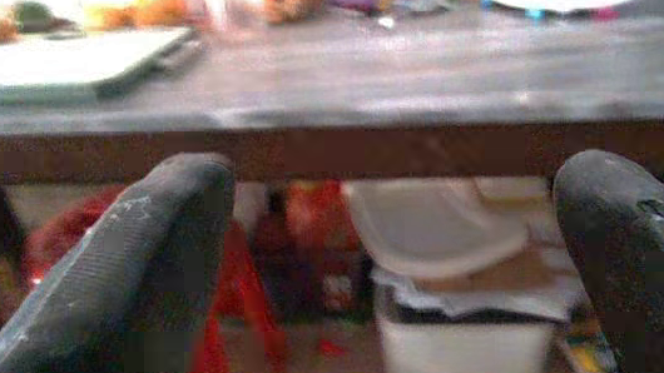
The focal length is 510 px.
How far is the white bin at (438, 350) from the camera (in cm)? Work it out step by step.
Actual size: about 30.6 cm
Endpoints: (382, 338), (541, 372)
Apparent size = sqrt((541 - 382)^2 + (372 - 338)^2) = 163 px
Distance from the camera = focal length * actual size / apparent size = 510 * 30.6 / 163 = 95.7 cm
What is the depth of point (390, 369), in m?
0.976
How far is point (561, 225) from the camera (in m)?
0.100
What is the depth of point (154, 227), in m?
0.068
